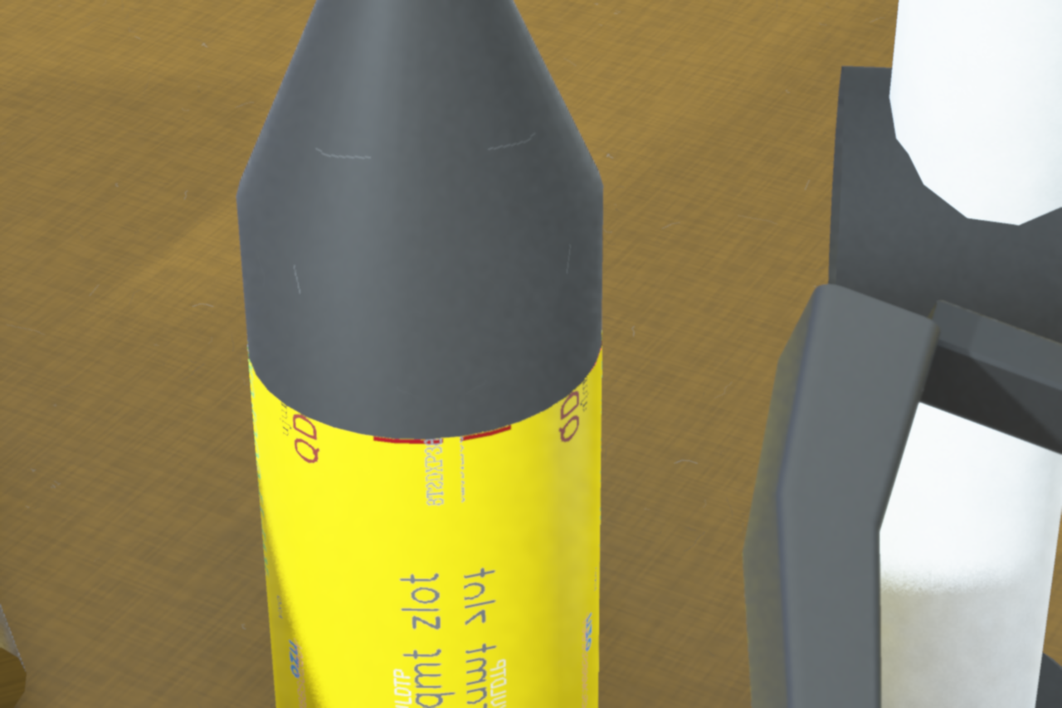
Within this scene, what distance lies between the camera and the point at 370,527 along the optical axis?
1.807ft

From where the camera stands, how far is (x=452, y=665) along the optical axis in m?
0.570

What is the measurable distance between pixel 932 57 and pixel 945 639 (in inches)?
5.96

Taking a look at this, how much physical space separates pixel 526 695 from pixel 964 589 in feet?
0.330

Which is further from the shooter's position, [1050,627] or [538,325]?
[1050,627]

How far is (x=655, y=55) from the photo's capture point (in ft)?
3.264

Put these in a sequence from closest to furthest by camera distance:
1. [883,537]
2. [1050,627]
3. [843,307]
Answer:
[843,307], [883,537], [1050,627]

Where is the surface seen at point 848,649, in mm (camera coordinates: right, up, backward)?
(35, -32, -288)

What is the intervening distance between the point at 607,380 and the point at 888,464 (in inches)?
20.45

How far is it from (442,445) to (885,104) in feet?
0.375

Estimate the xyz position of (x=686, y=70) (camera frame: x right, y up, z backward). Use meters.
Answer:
(0.058, 0.105, -0.984)

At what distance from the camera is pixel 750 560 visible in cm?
30.7

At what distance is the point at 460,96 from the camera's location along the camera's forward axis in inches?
20.11

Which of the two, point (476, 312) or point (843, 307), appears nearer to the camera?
point (843, 307)

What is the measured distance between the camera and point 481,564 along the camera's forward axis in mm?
557

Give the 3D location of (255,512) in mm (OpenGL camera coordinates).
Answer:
(-79, -46, -762)

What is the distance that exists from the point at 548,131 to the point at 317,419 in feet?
0.250

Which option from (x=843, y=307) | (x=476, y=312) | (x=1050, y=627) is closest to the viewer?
(x=843, y=307)

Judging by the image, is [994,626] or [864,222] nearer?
[864,222]

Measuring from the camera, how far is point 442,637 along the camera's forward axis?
0.566m

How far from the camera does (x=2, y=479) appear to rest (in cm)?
77.6

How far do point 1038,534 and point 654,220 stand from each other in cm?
32.7

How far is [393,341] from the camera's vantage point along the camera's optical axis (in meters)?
0.523
